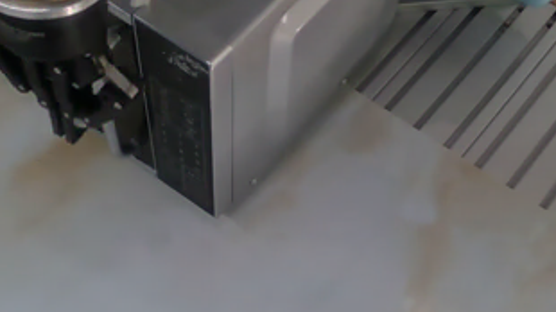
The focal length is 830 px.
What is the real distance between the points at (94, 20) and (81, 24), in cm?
1.2
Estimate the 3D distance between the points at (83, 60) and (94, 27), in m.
0.029
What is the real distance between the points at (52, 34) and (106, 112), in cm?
8.3
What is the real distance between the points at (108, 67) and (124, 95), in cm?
2.2
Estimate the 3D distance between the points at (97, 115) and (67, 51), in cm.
7.4
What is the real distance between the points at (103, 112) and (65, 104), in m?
0.038
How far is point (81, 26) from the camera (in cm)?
50.5
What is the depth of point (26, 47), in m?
0.509
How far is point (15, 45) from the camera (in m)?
0.512
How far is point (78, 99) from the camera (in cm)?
58.8
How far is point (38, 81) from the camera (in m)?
0.576
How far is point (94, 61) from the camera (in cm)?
53.7
